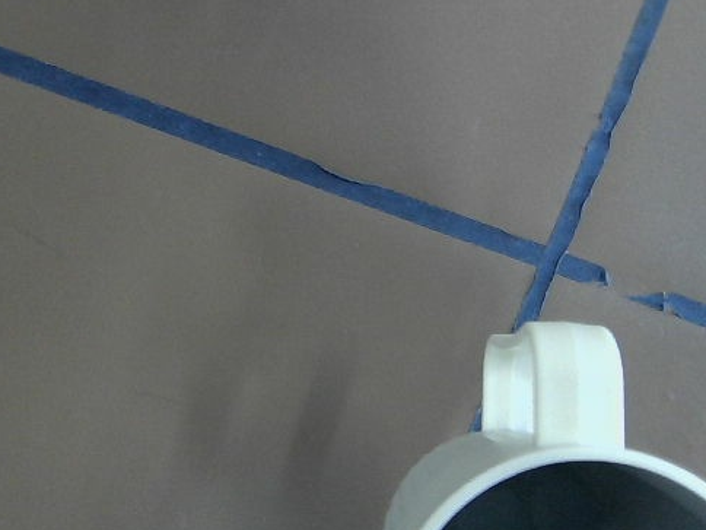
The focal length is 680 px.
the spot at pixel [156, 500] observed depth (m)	0.303
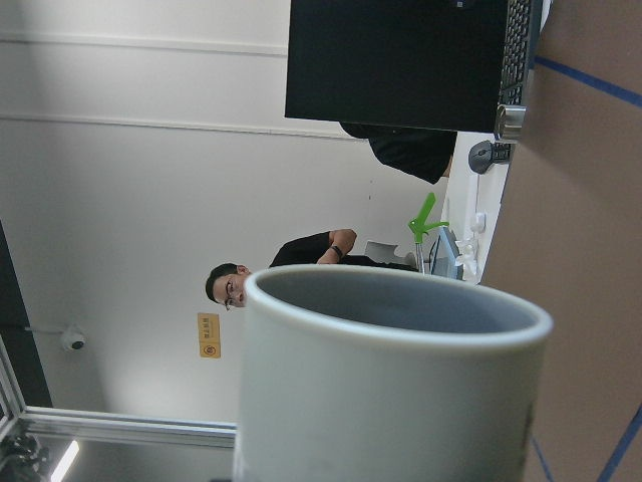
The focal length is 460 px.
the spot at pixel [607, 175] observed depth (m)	0.462
